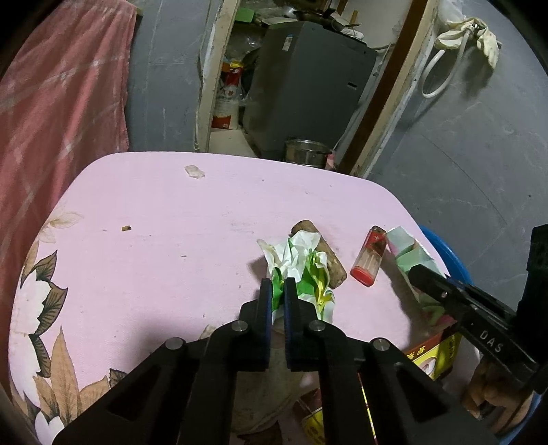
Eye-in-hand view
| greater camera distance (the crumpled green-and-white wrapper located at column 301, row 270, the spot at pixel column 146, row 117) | the spot at pixel column 146, row 117 |
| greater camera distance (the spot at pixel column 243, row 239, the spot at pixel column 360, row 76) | the spot at pixel column 360, row 76 |
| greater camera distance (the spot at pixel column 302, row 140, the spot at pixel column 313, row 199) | the spot at pixel column 302, row 140 |
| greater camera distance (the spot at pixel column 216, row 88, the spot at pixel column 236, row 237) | the spot at pixel column 216, row 88 |
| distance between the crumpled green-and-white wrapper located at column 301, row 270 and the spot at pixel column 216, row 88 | 62 centimetres |
